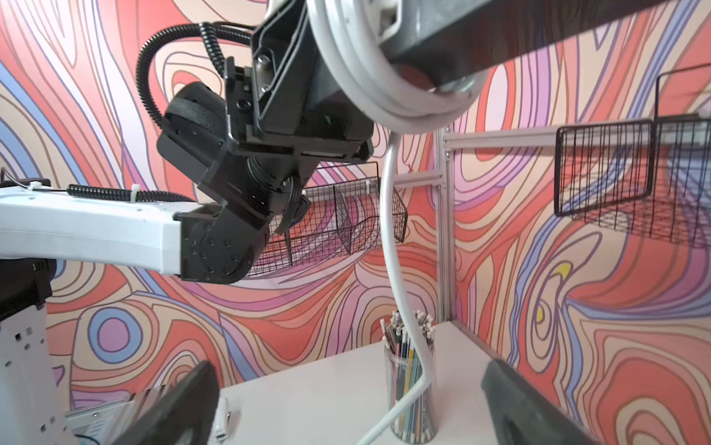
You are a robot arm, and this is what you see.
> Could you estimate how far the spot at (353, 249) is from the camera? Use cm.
74.7cm
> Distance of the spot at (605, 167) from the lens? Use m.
0.443m
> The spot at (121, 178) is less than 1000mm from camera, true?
Yes
